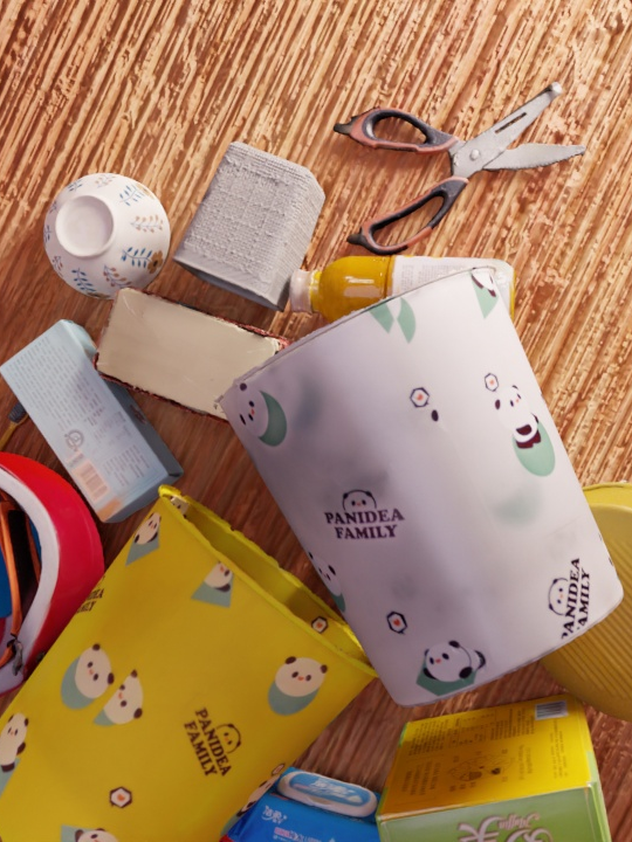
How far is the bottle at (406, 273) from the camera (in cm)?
91.0
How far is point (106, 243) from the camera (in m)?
0.924
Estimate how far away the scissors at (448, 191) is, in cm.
93.2
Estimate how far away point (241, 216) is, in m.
0.876
